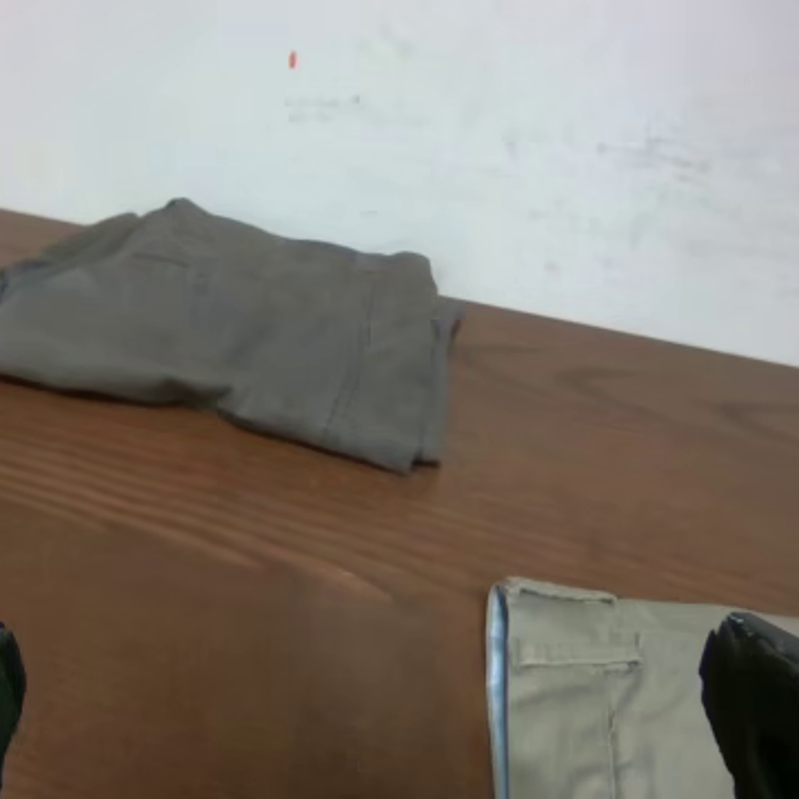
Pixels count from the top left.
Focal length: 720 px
Q: How far are you from the khaki cloth at (598, 724)? Measure from the fingertips. [cm] No need to be exact. Return JSON.
A: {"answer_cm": 20}
